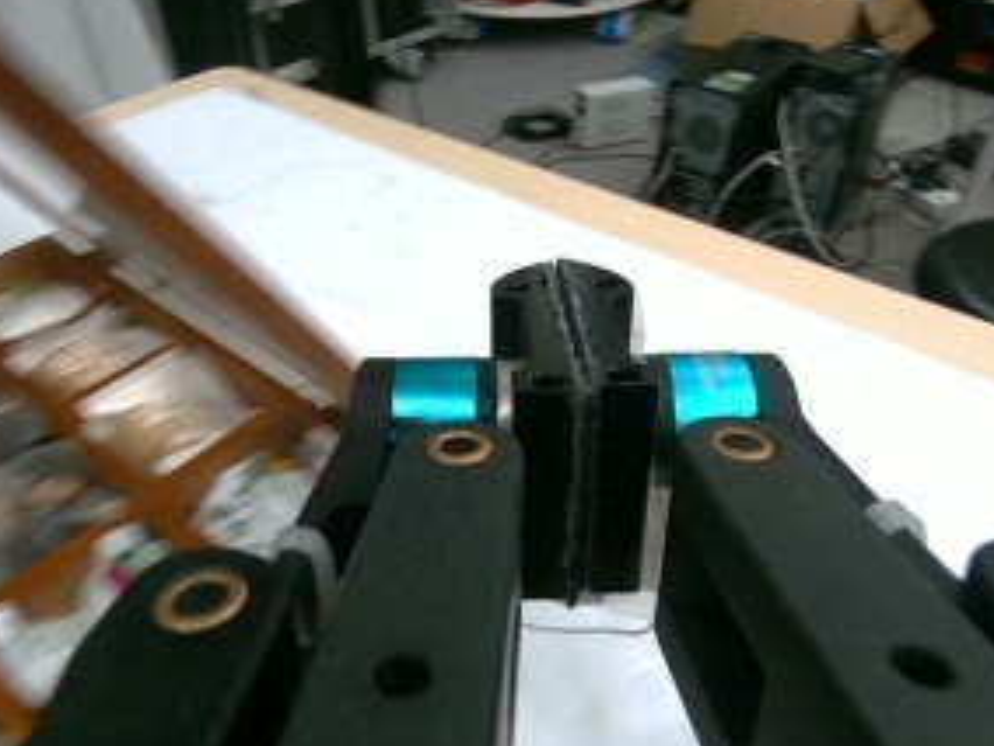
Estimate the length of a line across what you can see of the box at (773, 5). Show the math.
Real size ≈ 72.4 cm
Edges: (691, 4), (922, 8)
Size in the image = √((922 − 691)² + (8 − 4)²) = 231 px
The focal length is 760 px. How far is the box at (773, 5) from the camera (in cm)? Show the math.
Distance from the camera = focal length × real size ÷ size in the image = 760 × 72.4 ÷ 231 = 238.2 cm
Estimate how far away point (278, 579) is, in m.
0.061
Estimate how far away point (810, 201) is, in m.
1.698
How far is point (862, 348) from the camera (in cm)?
38.6
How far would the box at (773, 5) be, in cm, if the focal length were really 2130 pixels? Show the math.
Distance from the camera = focal length × real size ÷ size in the image = 2130 × 72.4 ÷ 231 = 667.6 cm
